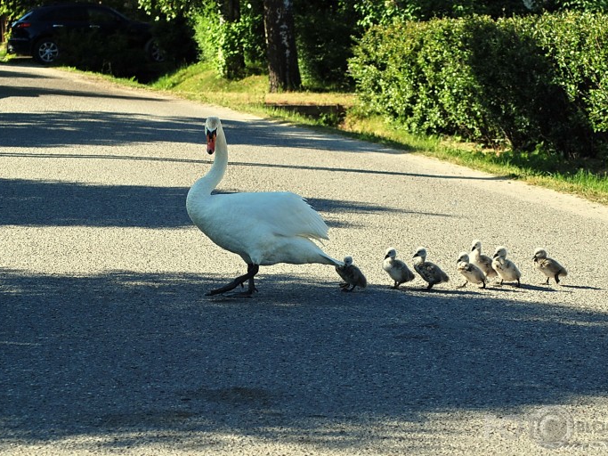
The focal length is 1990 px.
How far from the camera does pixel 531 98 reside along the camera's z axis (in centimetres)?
3090

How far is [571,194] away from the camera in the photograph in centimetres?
2426

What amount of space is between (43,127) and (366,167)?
10.1 m

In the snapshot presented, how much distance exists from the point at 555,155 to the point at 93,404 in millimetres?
21631

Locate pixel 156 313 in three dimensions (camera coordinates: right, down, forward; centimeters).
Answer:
(-101, 59, 1356)

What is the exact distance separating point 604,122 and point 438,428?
18.9 meters

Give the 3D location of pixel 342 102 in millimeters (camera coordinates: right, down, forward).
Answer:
(924, -3019, 48030)

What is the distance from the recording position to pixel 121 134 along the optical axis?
3550 cm

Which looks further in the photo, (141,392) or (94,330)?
(94,330)

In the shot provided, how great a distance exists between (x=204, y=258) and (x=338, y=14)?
1707 inches

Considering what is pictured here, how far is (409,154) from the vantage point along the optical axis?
32060 millimetres

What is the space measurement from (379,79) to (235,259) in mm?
23950

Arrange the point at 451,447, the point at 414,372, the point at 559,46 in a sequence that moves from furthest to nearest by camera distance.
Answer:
the point at 559,46 → the point at 414,372 → the point at 451,447

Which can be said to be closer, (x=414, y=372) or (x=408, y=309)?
(x=414, y=372)

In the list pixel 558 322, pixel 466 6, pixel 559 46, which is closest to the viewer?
pixel 558 322

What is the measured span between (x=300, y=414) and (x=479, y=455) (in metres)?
1.23

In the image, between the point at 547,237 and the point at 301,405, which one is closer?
the point at 301,405

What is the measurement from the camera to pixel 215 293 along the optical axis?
14462 millimetres

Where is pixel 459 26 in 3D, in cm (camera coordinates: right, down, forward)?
(267, -345, 3406)

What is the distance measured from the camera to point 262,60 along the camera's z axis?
209 feet

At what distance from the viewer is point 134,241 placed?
1825cm

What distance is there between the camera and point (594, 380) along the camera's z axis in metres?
11.0

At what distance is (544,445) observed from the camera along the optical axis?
30.1 feet
